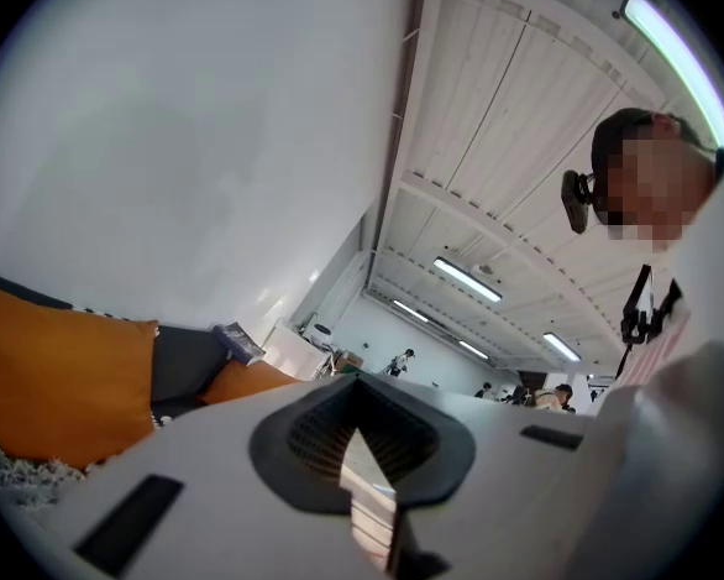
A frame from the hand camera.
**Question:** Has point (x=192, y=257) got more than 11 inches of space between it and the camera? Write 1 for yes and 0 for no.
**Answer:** 1

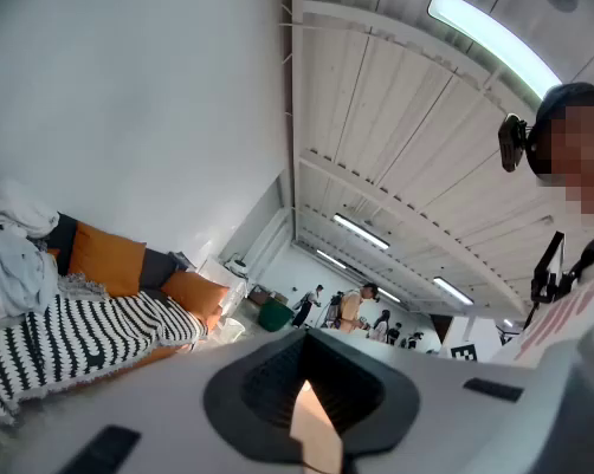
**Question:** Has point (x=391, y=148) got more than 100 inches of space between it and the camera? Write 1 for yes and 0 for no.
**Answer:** 0

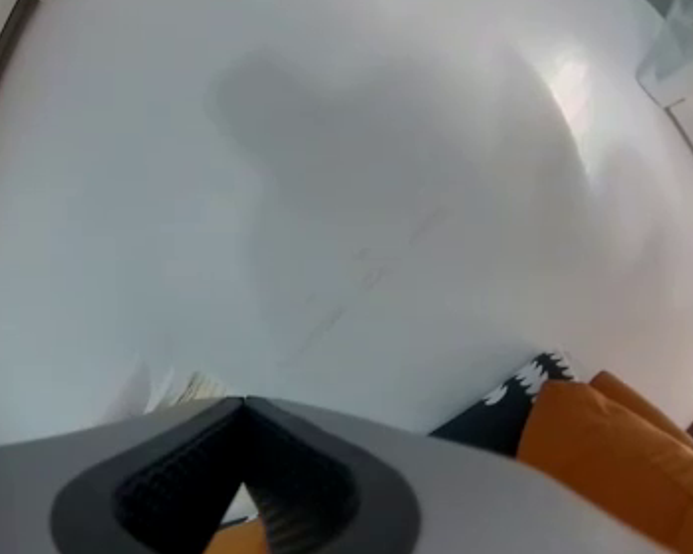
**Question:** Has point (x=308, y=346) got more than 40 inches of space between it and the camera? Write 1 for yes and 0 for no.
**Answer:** 0

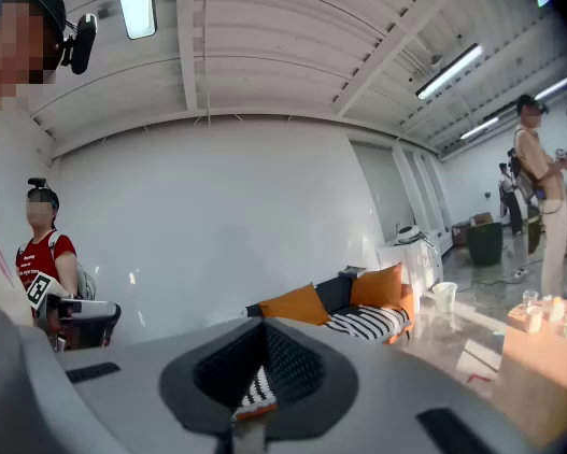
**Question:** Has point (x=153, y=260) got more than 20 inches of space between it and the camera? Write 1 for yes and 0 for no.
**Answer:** 1

